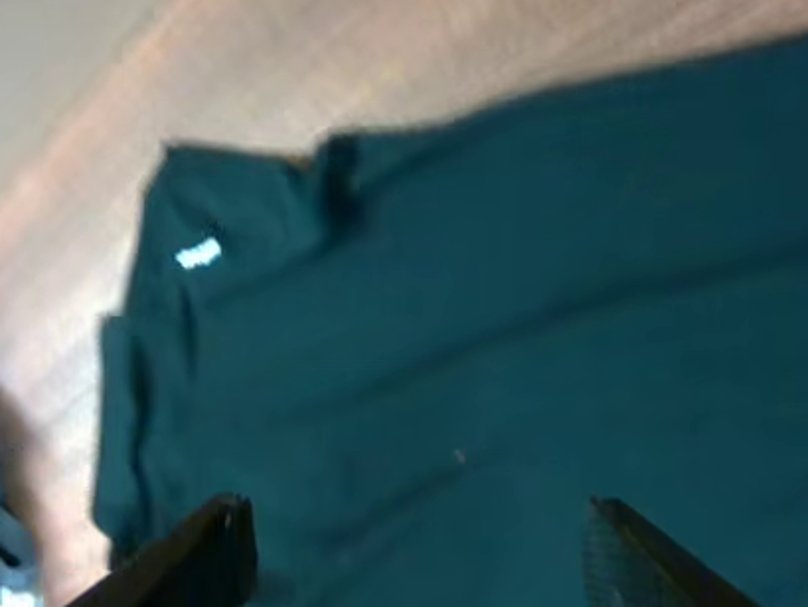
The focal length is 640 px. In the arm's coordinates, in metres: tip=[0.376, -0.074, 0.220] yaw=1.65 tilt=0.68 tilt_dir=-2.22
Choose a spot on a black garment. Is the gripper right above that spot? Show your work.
Black garment: pixel (666, 291)
Spot straight below the gripper: (680, 371)
Error right in the picture ~ -0.006 m
Error up in the picture ~ 0.037 m
Picture right, in the arm's axes = (cos(yaw), sin(yaw)) = (cos(1.65), sin(1.65)) = (-0.079, 0.997)
Picture up, in the arm's axes = (-sin(yaw), cos(yaw)) = (-0.997, -0.079)
Move = error right * picture right + error up * picture up = -0.006 * (-0.079, 0.997) + 0.037 * (-0.997, -0.079) = (-0.036, -0.009) m
New position = tip + move = (0.376, -0.074) + (-0.036, -0.009) = (0.340, -0.083) m
Distance to move = sqrt((-0.036)**2 + (-0.009)**2) = 0.037 m
Lined up (within 0.02 m)? 0.037 >= 0.02, so no
